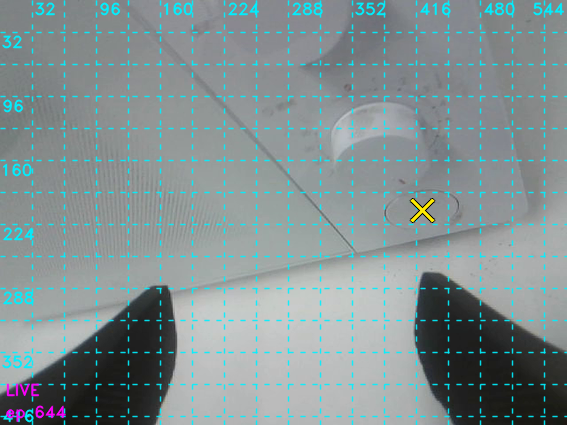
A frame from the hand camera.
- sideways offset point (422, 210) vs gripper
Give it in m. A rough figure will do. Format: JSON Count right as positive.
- {"right_m": 0.06}
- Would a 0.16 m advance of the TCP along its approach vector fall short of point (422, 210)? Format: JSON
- {"value": false}
